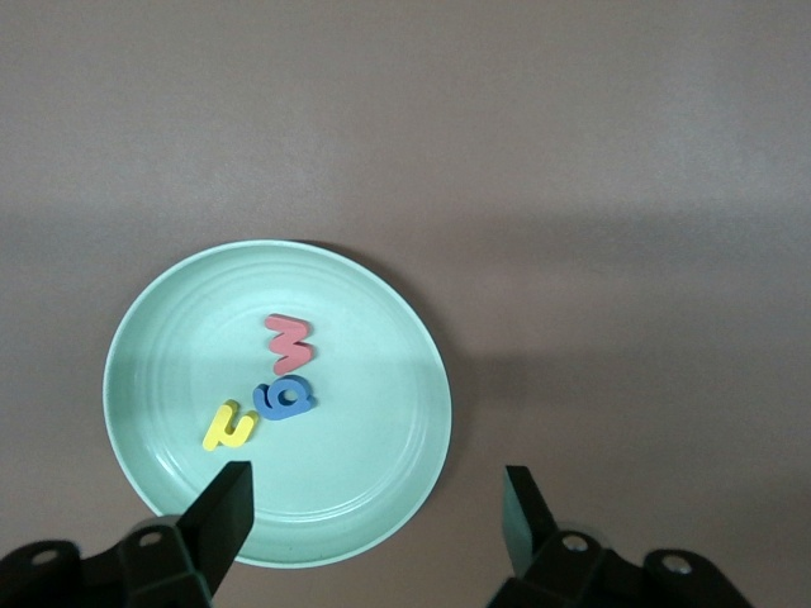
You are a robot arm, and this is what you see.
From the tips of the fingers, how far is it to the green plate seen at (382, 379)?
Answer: 13.4 cm away.
